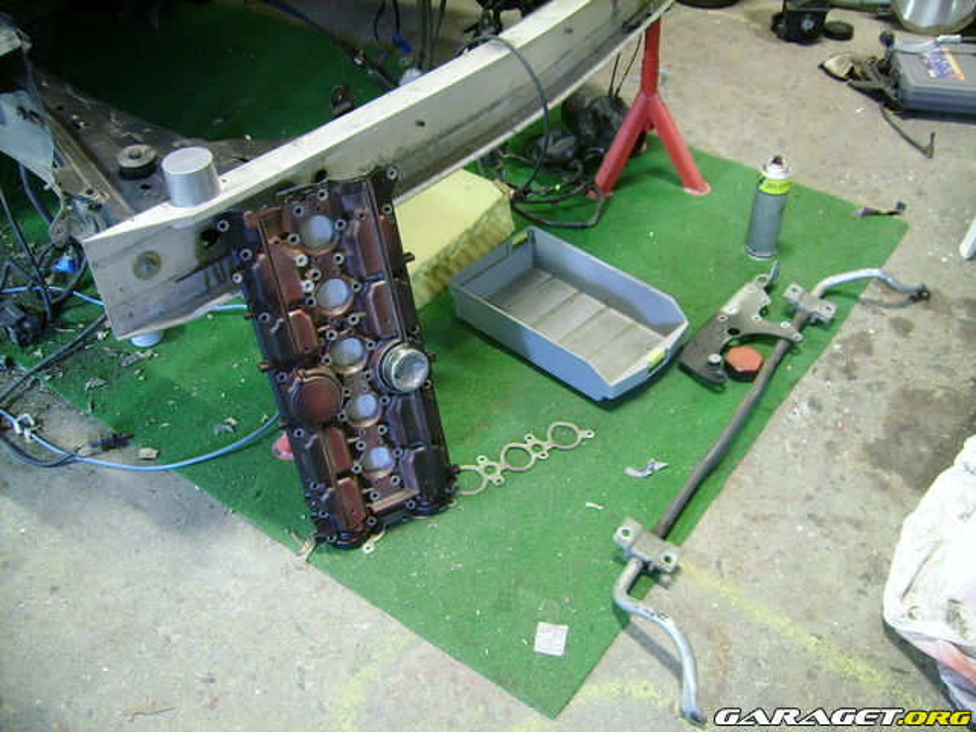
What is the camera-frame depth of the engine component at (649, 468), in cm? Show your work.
Opposite edges: (627, 475), (667, 462)
Actual size parallel to the image plane ≈ 6.8 cm
Size in pixels = √((667 - 627)² + (475 - 462)²) = 42 px
Focal length ≈ 990 px
Distance from the camera = focal length × actual size / size in pixels = 990 × 6.8 / 42 = 160.3 cm
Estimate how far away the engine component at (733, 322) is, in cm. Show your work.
Opposite edges: (777, 261), (685, 369)
Actual size parallel to the image plane ≈ 26.2 cm
Size in pixels = √((777 - 685)² + (369 - 261)²) = 142 px
Distance from the camera = focal length × actual size / size in pixels = 990 × 26.2 / 142 = 182.7 cm
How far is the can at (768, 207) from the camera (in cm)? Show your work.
Opposite edges: (780, 155), (757, 259)
Actual size parallel to the image plane ≈ 21.3 cm
Size in pixels = √((780 - 757)² + (259 - 155)²) = 107 px
Distance from the camera = focal length × actual size / size in pixels = 990 × 21.3 / 107 = 197.1 cm
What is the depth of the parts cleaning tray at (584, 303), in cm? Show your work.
Opposite edges: (476, 261), (665, 366)
Actual size parallel to the image plane ≈ 40.1 cm
Size in pixels = √((665 - 476)² + (366 - 261)²) = 216 px
Distance from the camera = focal length × actual size / size in pixels = 990 × 40.1 / 216 = 183.8 cm
